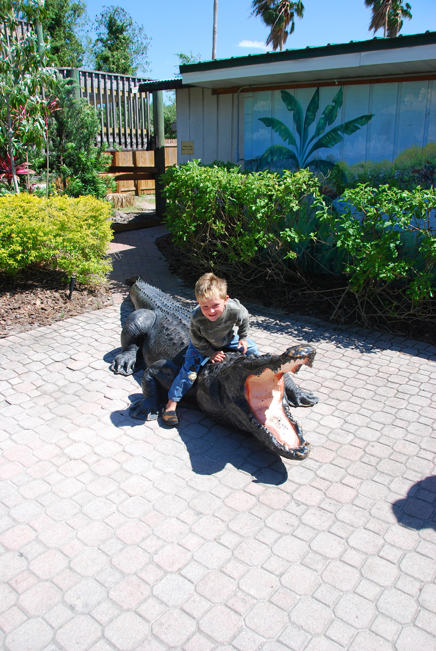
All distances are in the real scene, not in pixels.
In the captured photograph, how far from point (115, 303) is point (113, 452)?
379 cm

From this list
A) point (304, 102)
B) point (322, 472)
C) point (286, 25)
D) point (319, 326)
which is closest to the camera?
point (322, 472)

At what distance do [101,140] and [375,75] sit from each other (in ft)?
28.0

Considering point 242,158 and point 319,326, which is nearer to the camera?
point 319,326

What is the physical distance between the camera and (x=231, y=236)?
7.39m

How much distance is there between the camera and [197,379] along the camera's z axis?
13.4 feet

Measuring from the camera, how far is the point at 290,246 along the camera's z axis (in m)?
7.05

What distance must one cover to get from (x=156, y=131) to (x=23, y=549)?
12.3m

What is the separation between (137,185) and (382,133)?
12.2 m

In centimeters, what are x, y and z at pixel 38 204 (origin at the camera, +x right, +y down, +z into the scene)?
(-277, -187, 708)

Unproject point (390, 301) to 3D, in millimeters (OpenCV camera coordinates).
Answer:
(2387, -326, 6328)

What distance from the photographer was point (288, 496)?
10.6 ft

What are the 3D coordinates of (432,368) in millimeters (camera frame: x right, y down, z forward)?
(2392, 479, 5109)

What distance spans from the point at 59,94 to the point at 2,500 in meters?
10.7

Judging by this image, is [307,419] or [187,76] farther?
[187,76]

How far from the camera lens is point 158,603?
2.44 meters

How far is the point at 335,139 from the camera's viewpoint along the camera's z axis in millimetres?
7344

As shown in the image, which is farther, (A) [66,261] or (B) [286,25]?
(B) [286,25]

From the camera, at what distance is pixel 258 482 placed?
132 inches

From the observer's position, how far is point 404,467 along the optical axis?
3.52 meters

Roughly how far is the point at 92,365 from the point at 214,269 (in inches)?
133

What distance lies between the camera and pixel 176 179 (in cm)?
756

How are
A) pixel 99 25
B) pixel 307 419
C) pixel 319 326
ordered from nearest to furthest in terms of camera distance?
pixel 307 419, pixel 319 326, pixel 99 25
